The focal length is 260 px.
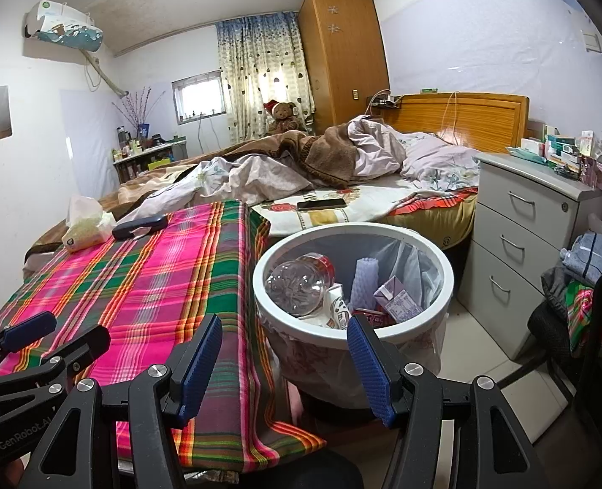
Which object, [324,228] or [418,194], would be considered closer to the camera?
[324,228]

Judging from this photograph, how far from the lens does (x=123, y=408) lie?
0.054 m

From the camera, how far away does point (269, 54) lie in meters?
2.213

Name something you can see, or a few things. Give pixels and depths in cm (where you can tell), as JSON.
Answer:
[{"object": "white round trash bin", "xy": [423, 329], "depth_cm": 20.4}, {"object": "purple carton", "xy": [398, 300], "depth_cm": 28.7}, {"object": "unmade bed", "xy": [330, 169], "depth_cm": 100.5}, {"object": "phone", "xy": [322, 203], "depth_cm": 84.4}, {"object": "clear plastic bottle", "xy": [296, 283]}]

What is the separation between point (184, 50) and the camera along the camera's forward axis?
204.2 cm

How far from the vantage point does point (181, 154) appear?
2333mm

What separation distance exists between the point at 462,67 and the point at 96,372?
1769 mm

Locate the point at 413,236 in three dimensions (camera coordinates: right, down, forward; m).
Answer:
(0.160, -0.012, 0.345)

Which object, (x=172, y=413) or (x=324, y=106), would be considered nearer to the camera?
(x=172, y=413)

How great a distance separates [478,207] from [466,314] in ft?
1.331

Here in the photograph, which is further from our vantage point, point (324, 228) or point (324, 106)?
point (324, 106)

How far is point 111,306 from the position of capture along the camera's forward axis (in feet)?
0.896

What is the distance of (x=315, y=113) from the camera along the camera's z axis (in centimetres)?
244.3

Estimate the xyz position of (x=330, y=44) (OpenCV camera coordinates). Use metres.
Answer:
(0.276, -1.623, 1.650)

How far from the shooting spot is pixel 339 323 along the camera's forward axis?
0.903 feet

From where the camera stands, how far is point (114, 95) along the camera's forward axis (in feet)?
6.398

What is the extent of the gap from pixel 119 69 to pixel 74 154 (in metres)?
1.366

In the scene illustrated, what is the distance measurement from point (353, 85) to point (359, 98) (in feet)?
0.399
